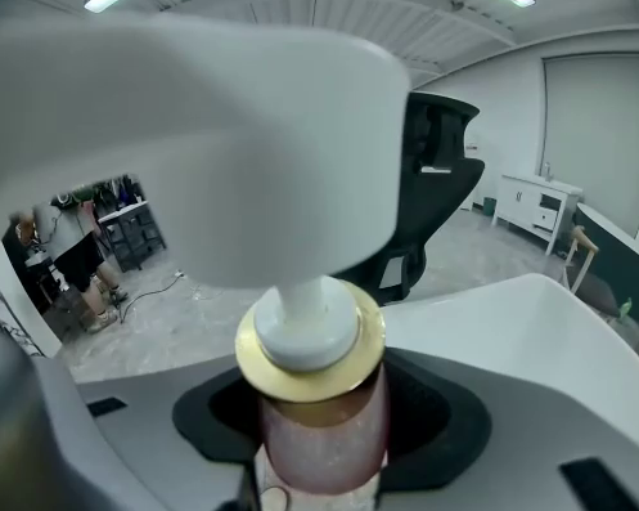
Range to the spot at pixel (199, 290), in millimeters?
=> 1564 mm
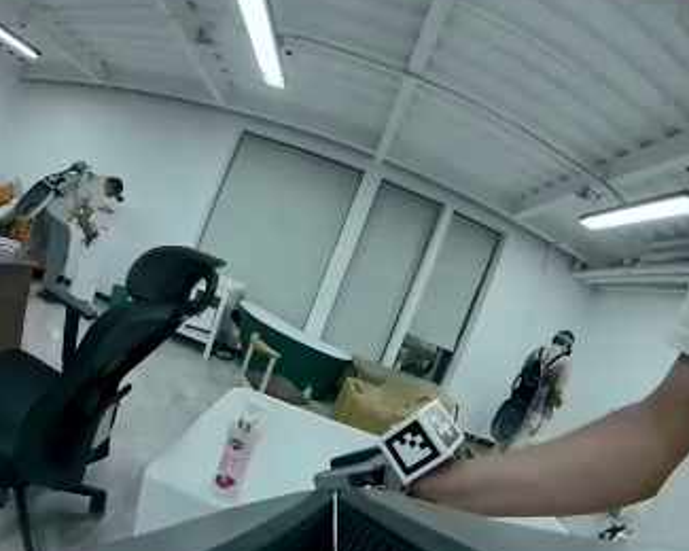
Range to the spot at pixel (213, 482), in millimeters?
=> 615 mm
